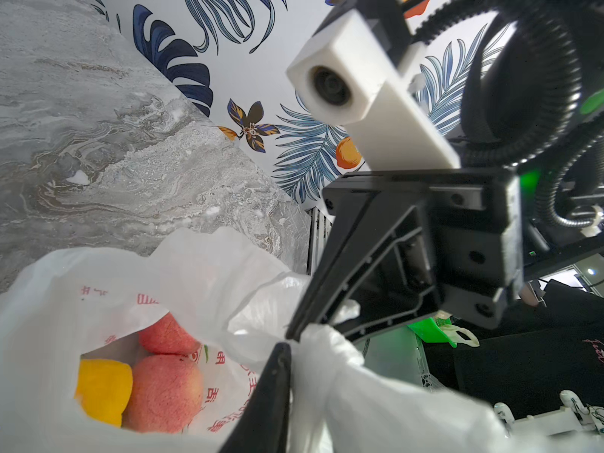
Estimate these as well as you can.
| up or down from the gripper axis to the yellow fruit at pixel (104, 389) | down |
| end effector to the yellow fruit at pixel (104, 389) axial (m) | 0.071 |
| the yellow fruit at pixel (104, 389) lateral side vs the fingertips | left |
